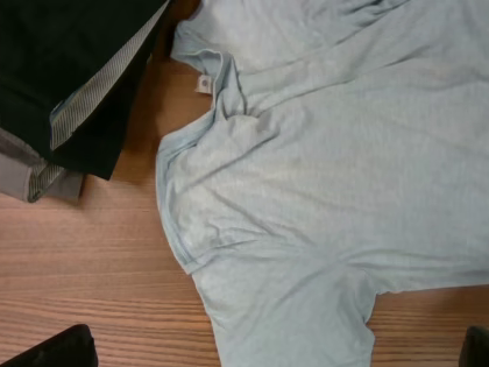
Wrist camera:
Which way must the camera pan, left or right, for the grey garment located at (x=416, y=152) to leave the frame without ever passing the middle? left
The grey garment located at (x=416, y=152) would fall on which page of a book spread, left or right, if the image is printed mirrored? left
